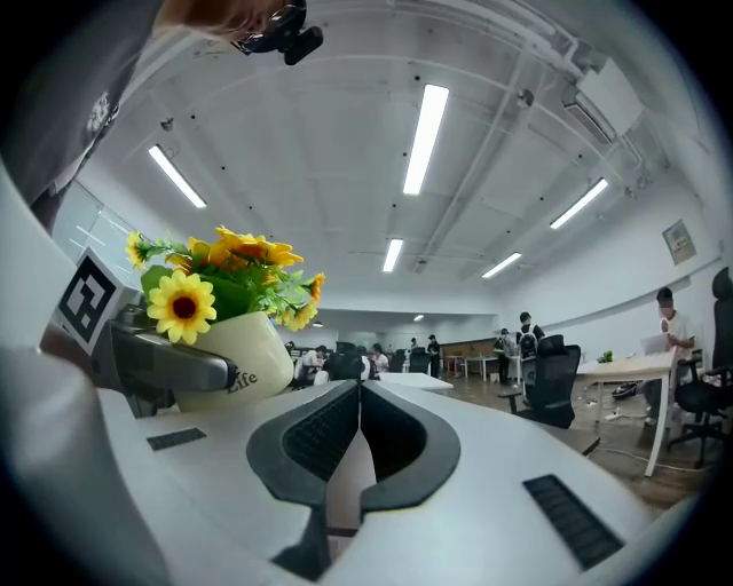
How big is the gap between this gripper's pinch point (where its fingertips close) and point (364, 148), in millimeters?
2865

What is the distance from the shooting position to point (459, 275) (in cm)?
506.8

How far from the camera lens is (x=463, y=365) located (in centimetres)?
544.8

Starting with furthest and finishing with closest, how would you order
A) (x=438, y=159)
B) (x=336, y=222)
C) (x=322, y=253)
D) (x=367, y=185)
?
(x=322, y=253)
(x=336, y=222)
(x=367, y=185)
(x=438, y=159)

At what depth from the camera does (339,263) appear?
512.6 centimetres

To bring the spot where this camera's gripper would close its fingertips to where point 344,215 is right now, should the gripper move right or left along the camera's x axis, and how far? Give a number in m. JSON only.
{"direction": "left", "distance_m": 0.440}

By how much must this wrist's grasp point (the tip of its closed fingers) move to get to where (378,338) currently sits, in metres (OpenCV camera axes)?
(0.453, 1.490, 5.860)

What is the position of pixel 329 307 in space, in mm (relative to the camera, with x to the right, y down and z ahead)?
(-1025, 366, 4796)

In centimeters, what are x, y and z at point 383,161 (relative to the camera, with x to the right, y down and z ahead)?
(25.9, -198.6, 222.4)

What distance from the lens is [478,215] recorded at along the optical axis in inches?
112.50

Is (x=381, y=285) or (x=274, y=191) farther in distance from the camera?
(x=381, y=285)

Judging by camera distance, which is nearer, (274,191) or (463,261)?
(274,191)

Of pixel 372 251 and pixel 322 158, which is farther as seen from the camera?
pixel 372 251

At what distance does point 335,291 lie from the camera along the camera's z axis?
16.244 feet

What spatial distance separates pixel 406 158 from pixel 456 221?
5.011 ft

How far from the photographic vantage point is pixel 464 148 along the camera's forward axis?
1781 mm

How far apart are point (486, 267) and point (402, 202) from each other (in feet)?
10.85

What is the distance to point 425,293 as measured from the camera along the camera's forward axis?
16.357 ft

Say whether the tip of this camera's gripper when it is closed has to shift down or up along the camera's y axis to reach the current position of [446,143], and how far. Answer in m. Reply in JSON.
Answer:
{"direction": "up", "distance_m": 2.089}

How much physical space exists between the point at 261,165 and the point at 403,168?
2286 millimetres

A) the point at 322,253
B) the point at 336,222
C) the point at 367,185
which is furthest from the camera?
the point at 322,253

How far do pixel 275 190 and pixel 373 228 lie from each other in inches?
84.20

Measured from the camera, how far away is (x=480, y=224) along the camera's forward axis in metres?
3.06

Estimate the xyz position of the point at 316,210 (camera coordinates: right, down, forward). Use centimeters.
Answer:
(-99.5, -171.1, 324.4)

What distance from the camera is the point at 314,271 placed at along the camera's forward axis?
510.0 cm

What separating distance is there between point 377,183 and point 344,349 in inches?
105.09

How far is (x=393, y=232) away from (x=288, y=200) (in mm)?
2333
